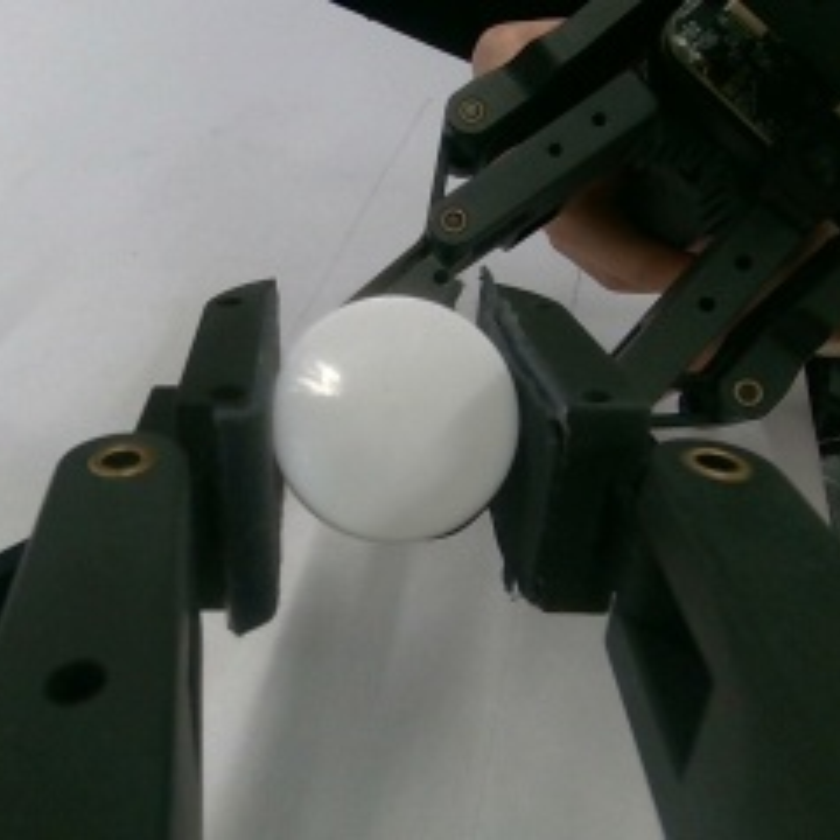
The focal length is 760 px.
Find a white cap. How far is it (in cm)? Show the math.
Position in the image: (390, 418)
Opposite edges: (395, 295), (395, 540)
Size in pixels = 540 − 295 = 245 px
Actual size ≈ 3.0 cm
Distance from the camera = focal length × actual size ÷ size in pixels = 760 × 3.0 ÷ 245 = 9.3 cm
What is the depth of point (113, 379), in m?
0.221
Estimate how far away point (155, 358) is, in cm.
23.0
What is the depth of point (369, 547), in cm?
21.0
